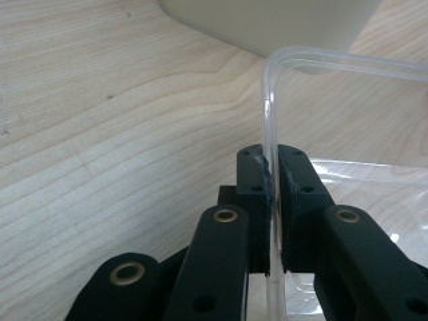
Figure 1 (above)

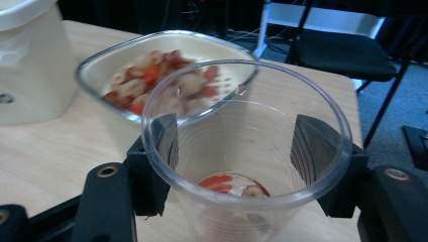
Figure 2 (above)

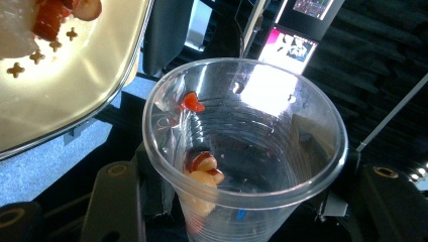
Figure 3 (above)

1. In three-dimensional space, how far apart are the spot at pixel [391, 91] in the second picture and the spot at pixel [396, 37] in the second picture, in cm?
Approximately 124.6 centimeters
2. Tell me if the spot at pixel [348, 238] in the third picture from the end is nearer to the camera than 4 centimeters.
No
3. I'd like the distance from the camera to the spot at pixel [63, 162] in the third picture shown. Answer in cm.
Approximately 125.4 centimeters
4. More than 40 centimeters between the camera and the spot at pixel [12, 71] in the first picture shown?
No
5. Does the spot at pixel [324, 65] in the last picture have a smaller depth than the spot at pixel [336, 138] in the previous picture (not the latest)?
No
